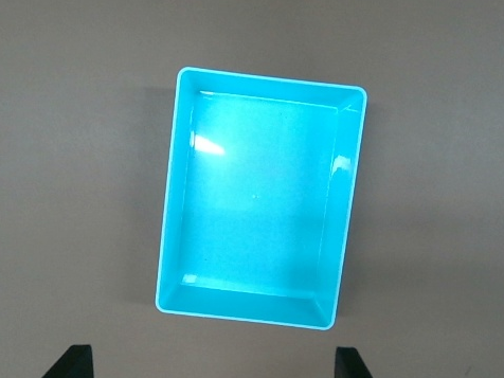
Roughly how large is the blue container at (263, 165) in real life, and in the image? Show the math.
True size ≈ 32.6 cm
Edge pixels: (246, 320), (273, 77)
Size in pixels = √((273 - 246)² + (320 - 77)²) = 244 px
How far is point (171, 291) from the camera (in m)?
0.601
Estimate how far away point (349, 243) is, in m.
0.642
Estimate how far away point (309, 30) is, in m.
0.606
